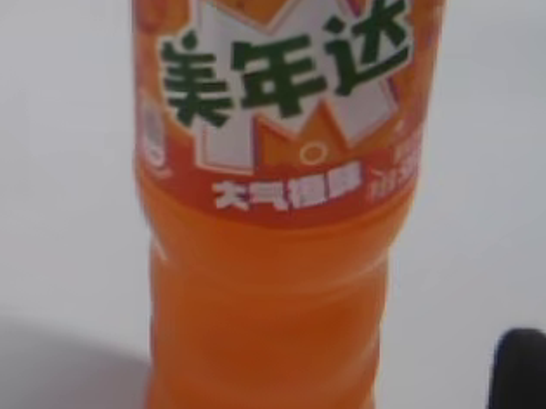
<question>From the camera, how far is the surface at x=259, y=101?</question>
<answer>14.4 cm</answer>
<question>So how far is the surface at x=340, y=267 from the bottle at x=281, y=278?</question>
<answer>1.2 cm</answer>
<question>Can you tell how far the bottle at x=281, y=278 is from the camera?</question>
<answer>16.8 cm</answer>
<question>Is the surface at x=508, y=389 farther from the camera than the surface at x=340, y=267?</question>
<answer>no</answer>
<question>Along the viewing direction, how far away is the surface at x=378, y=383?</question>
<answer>26.1 cm</answer>
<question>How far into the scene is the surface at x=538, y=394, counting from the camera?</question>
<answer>10.8 cm</answer>
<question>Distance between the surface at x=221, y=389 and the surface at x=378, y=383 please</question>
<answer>8.6 cm</answer>
